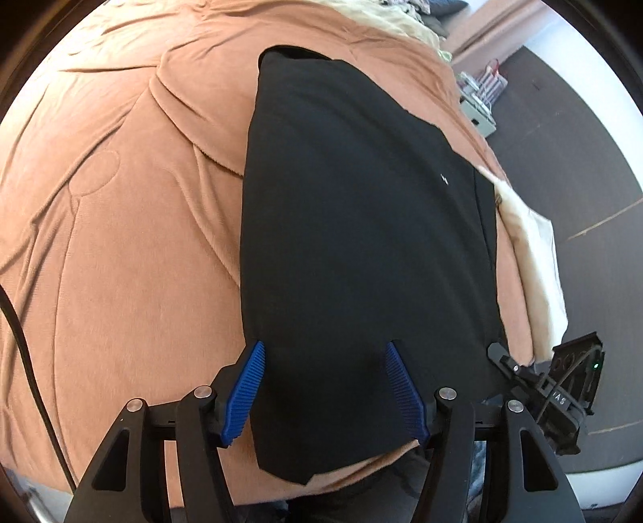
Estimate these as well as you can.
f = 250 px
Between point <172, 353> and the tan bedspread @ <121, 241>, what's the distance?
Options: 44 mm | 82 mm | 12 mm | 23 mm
82 mm
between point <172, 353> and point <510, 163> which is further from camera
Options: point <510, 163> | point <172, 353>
point <510, 163>
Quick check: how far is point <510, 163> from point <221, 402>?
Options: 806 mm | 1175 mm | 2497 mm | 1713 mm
1713 mm
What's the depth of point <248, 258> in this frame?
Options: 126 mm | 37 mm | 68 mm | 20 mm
126 mm
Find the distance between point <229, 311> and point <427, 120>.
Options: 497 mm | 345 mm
497 mm
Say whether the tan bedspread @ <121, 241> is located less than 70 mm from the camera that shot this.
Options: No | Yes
No
